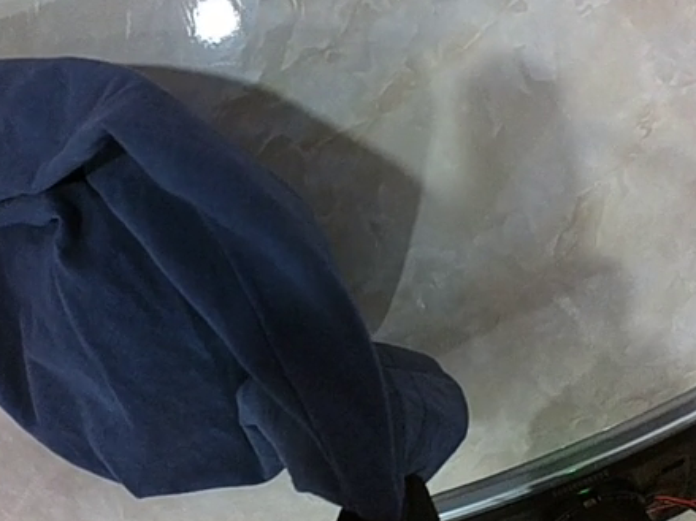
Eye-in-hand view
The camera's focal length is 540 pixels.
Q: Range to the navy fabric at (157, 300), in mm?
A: about 203 mm
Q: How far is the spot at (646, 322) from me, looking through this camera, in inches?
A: about 9 in
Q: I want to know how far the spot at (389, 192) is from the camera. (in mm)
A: about 212 mm
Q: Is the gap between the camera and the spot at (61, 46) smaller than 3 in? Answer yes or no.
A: no
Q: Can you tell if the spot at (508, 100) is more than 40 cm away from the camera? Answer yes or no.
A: no
